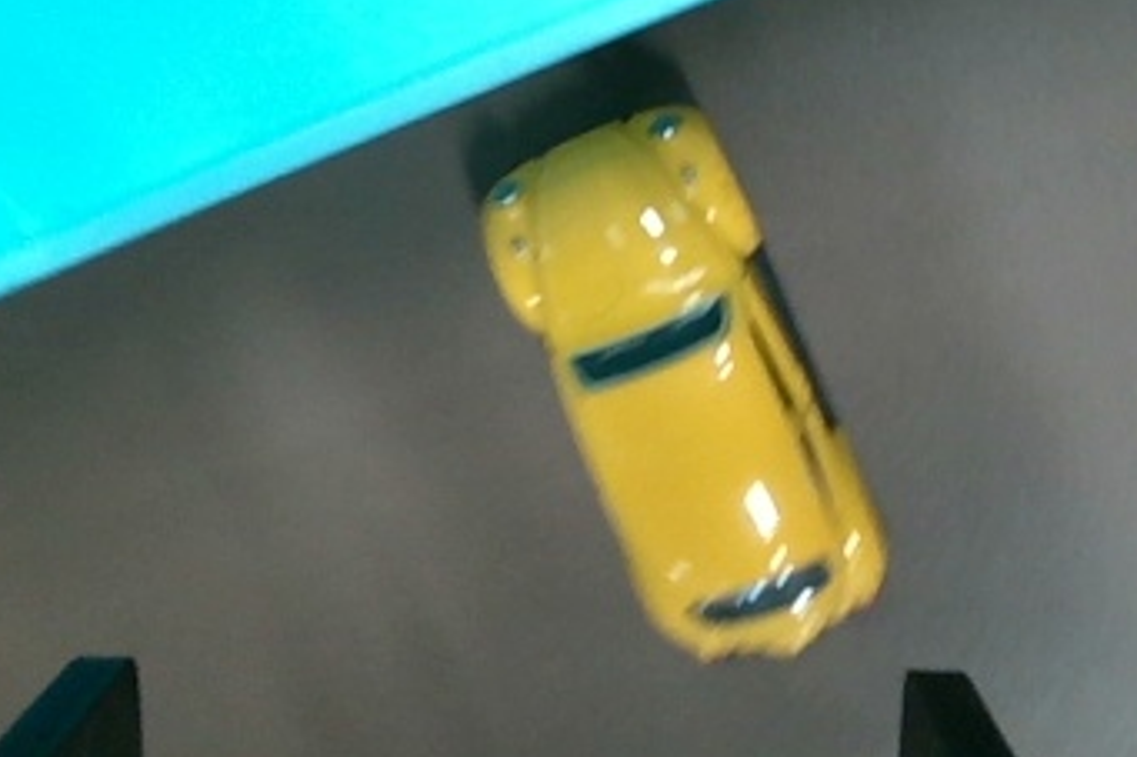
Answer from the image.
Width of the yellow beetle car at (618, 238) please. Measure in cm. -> 4.3 cm
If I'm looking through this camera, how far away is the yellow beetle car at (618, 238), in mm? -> 230 mm
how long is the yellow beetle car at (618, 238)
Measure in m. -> 0.102 m
